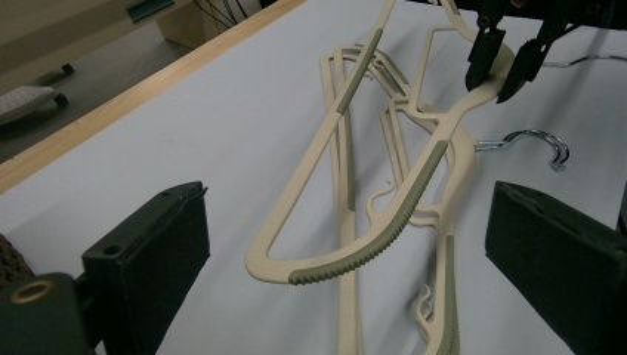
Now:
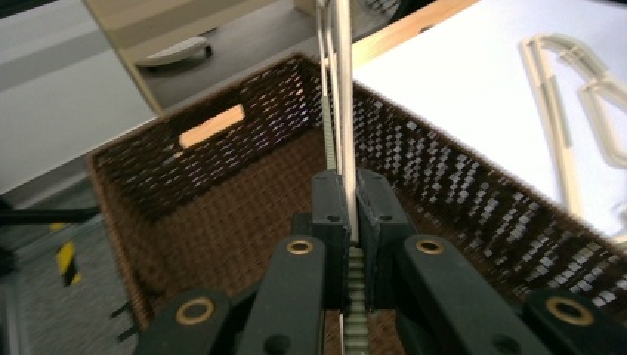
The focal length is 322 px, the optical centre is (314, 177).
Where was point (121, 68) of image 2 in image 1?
out of view
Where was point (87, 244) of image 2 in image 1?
out of view
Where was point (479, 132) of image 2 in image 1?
[244, 198]
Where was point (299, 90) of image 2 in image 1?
out of view
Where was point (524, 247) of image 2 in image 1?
out of view
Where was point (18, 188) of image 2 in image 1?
out of view
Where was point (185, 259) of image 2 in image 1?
out of view
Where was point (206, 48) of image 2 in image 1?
[56, 98]
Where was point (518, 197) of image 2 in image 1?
out of view
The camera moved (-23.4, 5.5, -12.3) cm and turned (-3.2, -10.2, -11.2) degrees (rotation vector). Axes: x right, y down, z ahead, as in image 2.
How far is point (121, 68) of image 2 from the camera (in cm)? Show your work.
In image 1: out of view, so can't triangulate
Depth by eye ≈ 122.8 cm
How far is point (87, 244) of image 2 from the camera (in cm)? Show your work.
In image 1: out of view, so can't triangulate
Depth by eye ≈ 113.2 cm
